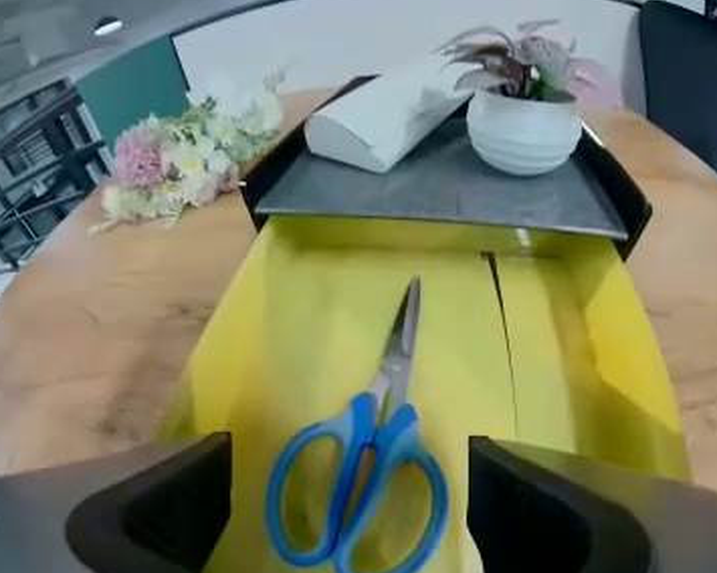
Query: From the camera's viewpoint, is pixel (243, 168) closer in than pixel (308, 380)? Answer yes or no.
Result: no
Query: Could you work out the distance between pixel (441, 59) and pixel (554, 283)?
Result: Straight line: 7.4 inches.
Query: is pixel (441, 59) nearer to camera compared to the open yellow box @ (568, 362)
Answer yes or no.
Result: no
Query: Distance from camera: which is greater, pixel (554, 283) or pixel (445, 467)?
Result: I think pixel (554, 283).
